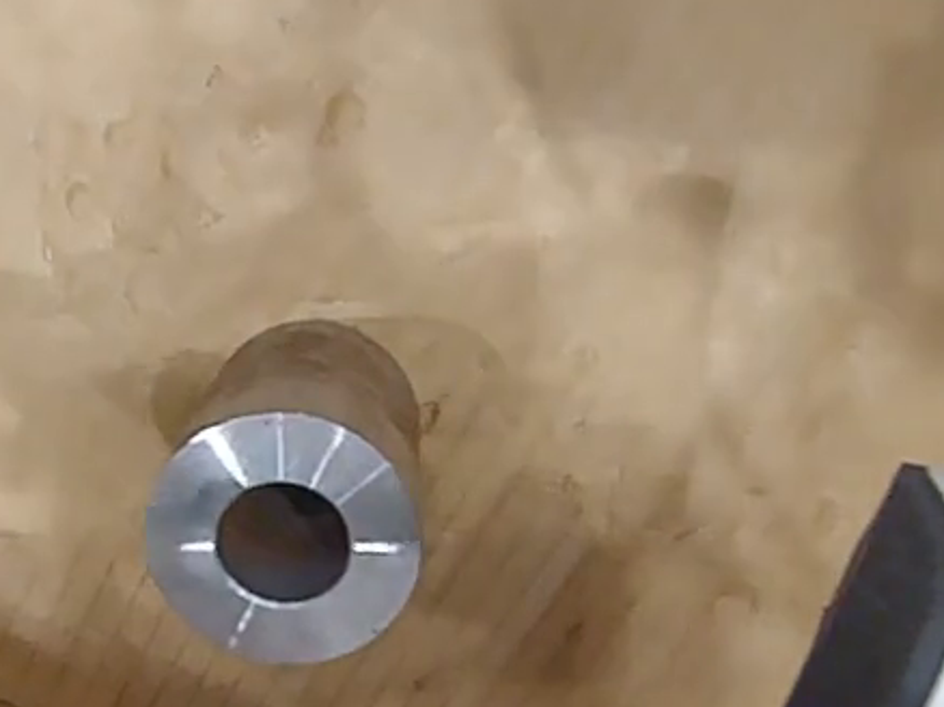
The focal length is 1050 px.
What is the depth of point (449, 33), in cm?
16.5
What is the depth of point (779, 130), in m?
0.169
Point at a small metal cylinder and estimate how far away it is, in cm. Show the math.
Pixel: (279, 533)
Edges: (156, 492), (419, 492)
Apparent size = 419 - 156 = 263 px
Physical size ≈ 3.5 cm
Depth = focal length × physical size / apparent size = 1050 × 3.5 / 263 = 14.0 cm
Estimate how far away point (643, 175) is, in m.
0.173
